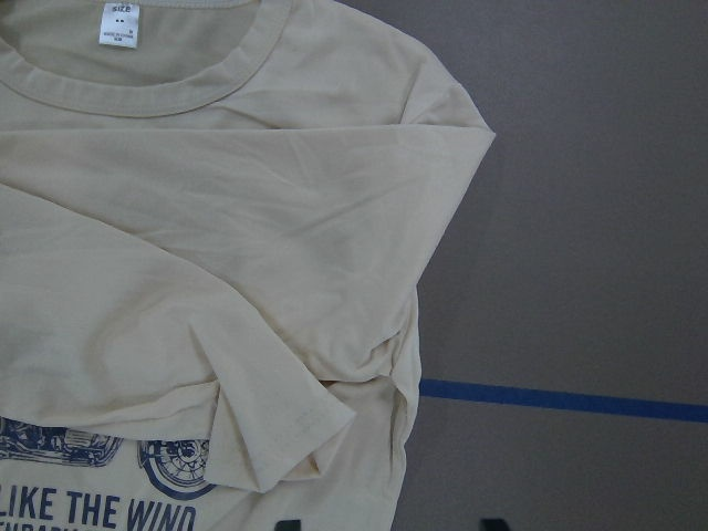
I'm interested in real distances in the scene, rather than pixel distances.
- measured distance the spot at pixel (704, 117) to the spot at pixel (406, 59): 18.6 cm
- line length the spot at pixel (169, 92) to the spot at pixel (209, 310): 12.8 cm
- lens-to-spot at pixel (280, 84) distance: 30.2 cm
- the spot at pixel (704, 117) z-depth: 31.3 cm
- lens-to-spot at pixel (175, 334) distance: 28.2 cm
